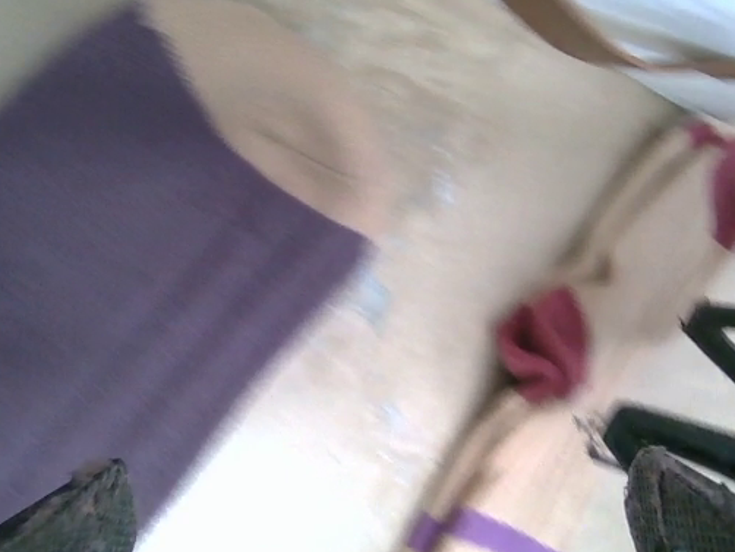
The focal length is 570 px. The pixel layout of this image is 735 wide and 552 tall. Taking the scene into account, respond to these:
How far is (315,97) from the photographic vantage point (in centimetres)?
14.5

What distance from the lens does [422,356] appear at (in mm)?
194

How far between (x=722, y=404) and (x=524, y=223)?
23.9 cm

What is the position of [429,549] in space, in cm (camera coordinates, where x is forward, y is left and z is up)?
(20.0, -2.2, -9.7)

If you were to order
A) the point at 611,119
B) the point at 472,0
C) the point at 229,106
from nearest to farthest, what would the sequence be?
the point at 229,106 < the point at 472,0 < the point at 611,119

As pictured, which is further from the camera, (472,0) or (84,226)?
(472,0)

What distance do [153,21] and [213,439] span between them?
9.6 cm

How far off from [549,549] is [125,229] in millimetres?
221

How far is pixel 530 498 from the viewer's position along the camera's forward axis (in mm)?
235

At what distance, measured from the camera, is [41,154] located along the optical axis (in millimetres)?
111

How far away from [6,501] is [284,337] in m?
0.068

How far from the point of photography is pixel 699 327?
24.0 centimetres

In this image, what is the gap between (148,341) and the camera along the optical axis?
0.128 meters

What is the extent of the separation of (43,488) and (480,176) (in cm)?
15.6

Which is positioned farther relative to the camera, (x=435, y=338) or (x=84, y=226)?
(x=435, y=338)

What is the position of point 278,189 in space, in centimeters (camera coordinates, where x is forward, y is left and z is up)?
(14.1, 2.2, 2.1)

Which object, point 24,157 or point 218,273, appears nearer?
point 24,157

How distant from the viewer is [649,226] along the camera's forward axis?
0.263m

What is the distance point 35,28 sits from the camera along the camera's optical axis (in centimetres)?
11.6

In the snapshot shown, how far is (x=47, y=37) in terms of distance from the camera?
11.8cm

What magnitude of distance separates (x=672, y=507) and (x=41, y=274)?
0.396ft

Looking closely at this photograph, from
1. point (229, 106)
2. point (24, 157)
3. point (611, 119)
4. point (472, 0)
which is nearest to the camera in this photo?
point (24, 157)

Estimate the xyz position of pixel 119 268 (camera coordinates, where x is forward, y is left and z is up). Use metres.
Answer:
(0.123, 0.054, 0.002)
